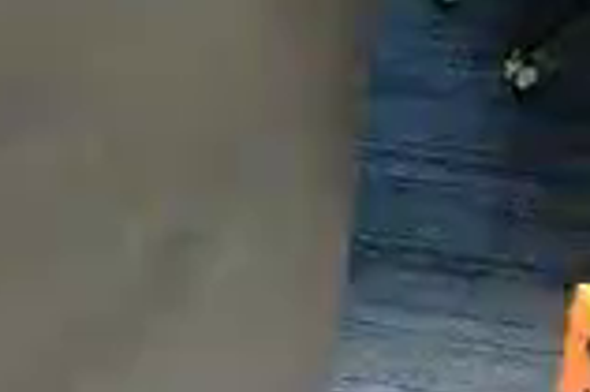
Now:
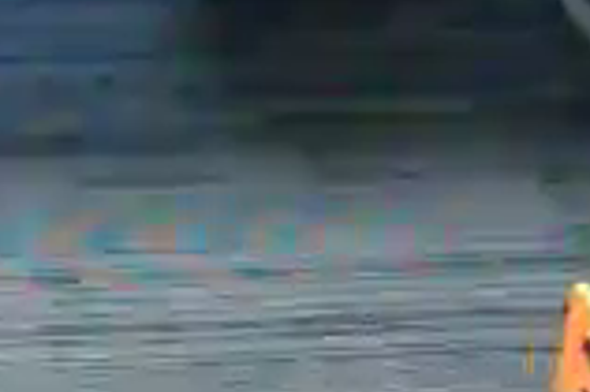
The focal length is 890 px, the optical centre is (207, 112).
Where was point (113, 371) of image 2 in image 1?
out of view
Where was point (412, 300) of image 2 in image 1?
out of view
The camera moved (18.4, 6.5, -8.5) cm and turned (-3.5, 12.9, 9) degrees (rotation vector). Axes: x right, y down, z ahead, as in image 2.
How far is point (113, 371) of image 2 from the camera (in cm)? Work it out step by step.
In image 1: out of view, so can't triangulate
Depth by eye ≈ 118.6 cm
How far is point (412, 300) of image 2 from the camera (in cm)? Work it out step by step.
In image 1: out of view, so can't triangulate
Depth by eye ≈ 128.6 cm
